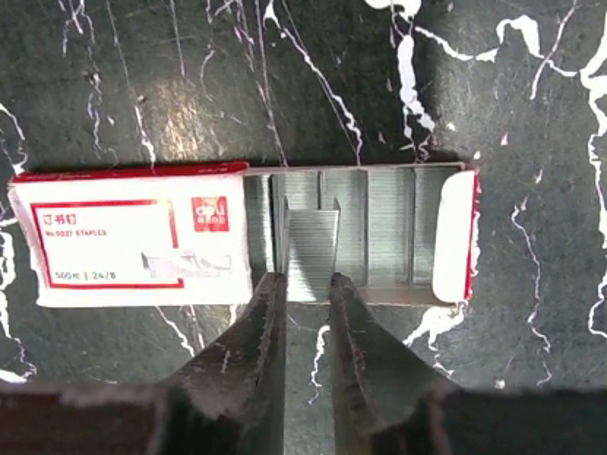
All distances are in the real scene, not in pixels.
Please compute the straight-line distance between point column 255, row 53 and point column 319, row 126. approximately 1.0 inches
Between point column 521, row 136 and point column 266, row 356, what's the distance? approximately 3.9 inches
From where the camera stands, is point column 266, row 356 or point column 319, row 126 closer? point column 266, row 356
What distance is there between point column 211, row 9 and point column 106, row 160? approximately 2.1 inches
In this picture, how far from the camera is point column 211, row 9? approximately 6.0 inches
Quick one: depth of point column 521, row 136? approximately 6.1 inches
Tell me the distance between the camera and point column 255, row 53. approximately 6.1 inches
